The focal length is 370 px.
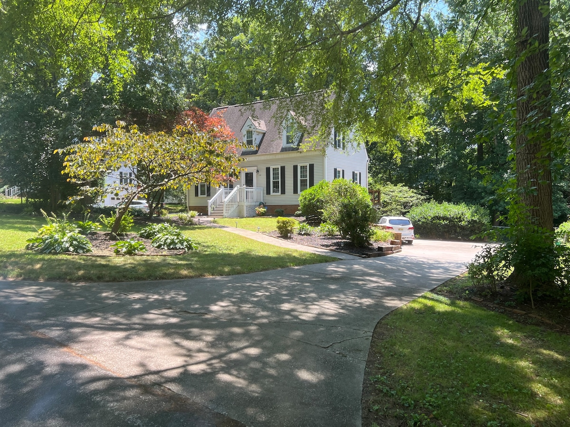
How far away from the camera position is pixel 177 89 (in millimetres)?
21359

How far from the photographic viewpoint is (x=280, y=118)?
12641 mm

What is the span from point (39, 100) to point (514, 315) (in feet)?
76.8

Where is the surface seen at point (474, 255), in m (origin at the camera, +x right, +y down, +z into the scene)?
(7.34, 1.63, 14.20)

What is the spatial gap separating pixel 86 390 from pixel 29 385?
540 mm

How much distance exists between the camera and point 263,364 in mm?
4000

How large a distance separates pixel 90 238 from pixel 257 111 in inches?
853

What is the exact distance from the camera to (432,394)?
3.41 metres

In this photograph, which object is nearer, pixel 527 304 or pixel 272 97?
pixel 527 304

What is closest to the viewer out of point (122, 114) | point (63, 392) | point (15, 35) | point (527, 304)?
point (63, 392)

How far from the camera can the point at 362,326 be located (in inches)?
211

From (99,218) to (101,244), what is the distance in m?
5.90

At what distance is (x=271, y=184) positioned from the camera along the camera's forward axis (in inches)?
1136

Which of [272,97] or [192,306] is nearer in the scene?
[192,306]

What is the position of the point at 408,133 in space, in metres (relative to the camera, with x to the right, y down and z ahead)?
(4.70, -3.04, 13.91)

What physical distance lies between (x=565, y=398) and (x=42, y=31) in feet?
41.6

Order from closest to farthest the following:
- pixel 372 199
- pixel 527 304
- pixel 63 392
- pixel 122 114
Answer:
pixel 63 392 < pixel 527 304 < pixel 122 114 < pixel 372 199

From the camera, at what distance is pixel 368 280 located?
341 inches

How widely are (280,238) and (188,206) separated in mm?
16986

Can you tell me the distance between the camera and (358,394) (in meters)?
3.47

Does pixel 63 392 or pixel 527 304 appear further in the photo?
pixel 527 304

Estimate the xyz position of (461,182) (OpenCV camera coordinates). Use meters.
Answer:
(15.40, -2.67, 31.98)

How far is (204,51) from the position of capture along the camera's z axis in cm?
3164
